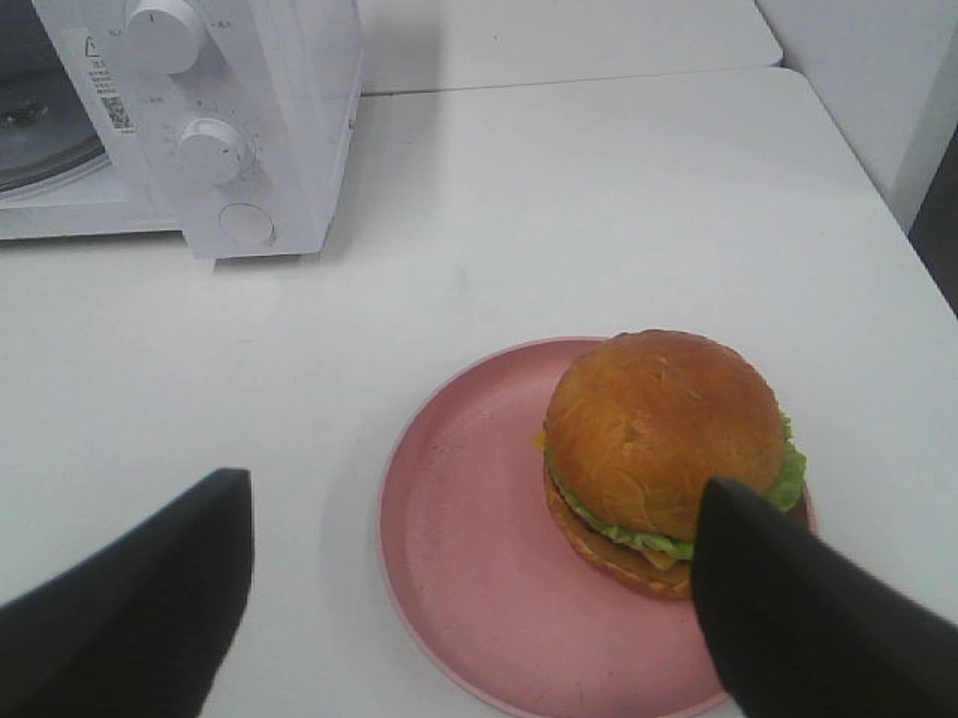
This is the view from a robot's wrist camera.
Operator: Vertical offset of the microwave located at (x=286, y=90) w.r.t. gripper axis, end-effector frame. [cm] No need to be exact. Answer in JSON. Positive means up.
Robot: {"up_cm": 5}
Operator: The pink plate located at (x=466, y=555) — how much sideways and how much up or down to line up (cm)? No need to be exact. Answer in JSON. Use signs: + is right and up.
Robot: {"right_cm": 0, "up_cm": -17}
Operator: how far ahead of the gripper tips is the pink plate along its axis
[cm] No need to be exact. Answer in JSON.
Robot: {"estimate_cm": 21}
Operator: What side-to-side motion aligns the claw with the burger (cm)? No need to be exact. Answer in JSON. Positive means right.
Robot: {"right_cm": 8}
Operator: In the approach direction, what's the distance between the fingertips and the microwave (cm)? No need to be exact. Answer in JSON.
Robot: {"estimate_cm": 39}
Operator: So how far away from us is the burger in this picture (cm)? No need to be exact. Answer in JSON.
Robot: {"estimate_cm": 31}
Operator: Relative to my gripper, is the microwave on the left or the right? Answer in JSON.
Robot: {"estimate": "left"}
